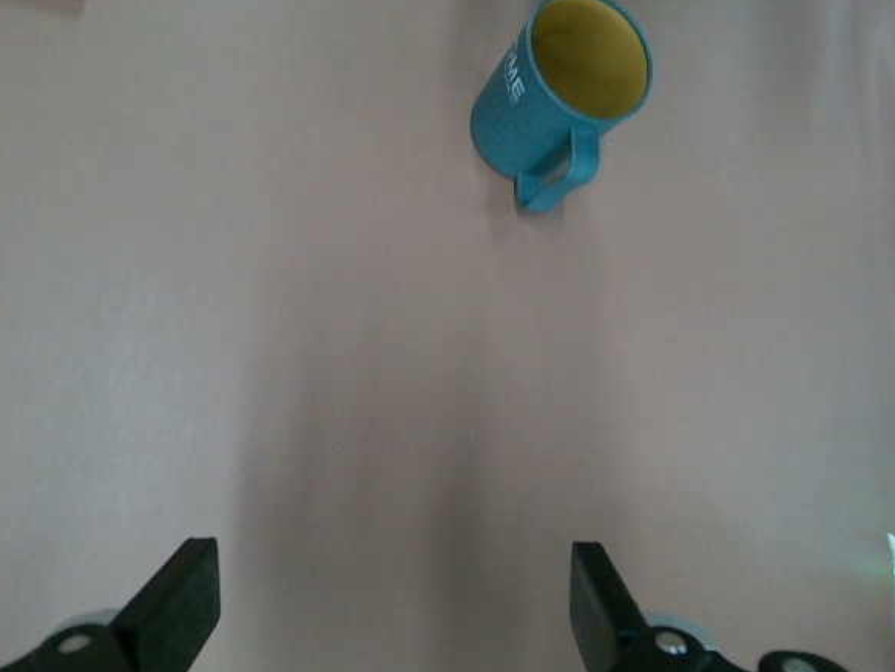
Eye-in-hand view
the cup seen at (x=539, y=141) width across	7 cm
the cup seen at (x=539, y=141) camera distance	36 cm
